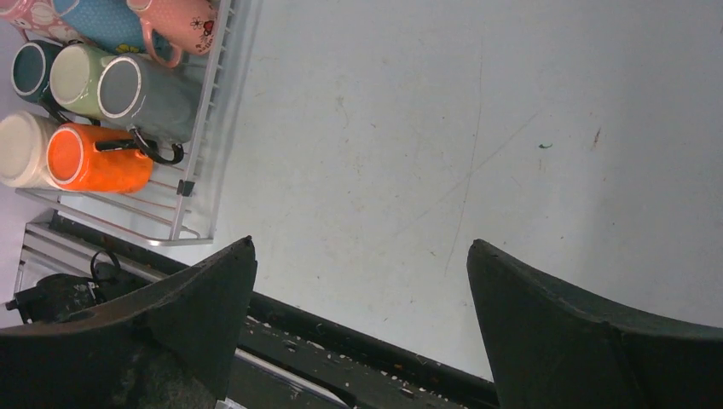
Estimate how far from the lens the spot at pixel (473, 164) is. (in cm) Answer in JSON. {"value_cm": 39.6}
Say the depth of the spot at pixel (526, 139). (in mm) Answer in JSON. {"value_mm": 378}
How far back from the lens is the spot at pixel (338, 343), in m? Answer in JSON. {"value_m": 0.461}
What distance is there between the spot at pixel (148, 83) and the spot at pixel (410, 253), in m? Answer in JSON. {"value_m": 0.346}
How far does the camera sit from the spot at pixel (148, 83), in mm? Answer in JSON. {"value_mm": 400}
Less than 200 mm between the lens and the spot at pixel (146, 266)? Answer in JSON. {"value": false}
